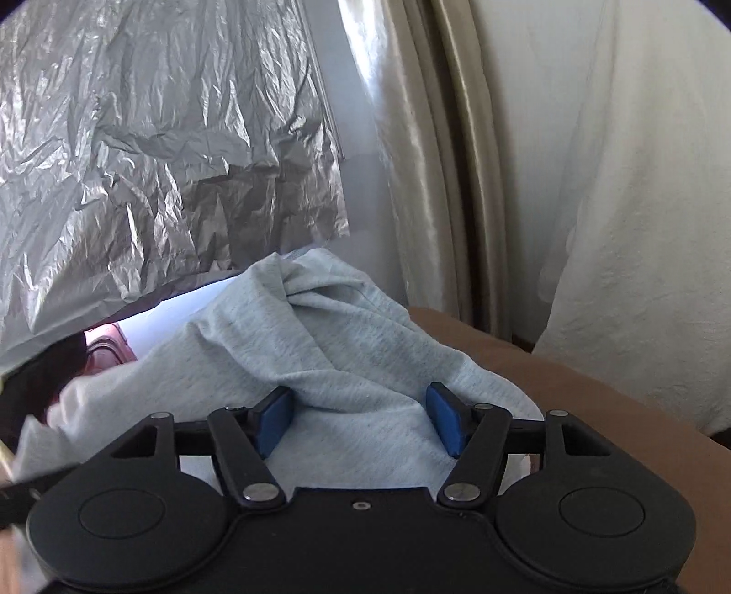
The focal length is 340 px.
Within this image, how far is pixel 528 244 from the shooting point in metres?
0.877

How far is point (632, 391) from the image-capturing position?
13.77 inches

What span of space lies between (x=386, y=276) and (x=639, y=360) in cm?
70.8

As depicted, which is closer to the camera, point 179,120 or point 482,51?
point 179,120

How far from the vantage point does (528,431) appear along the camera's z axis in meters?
0.081

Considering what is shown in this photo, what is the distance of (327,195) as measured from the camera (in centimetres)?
75.5

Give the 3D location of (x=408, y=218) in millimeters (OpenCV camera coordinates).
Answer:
(112, -223, 754)

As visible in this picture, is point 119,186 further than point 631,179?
Yes

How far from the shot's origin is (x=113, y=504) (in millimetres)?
42

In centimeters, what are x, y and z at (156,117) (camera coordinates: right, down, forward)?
(-37.5, -36.3, 45.1)

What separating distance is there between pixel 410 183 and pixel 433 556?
0.740 meters

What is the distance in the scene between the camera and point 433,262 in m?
0.766

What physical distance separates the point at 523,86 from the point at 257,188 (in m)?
0.729

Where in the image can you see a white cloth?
(640,205)

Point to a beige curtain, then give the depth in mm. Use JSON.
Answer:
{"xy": [439, 159], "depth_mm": 675}

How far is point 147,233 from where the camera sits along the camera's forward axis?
1.607 ft

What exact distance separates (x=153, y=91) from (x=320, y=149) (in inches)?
15.68

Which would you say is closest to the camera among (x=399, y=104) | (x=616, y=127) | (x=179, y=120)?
(x=616, y=127)

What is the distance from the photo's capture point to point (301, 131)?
0.655m
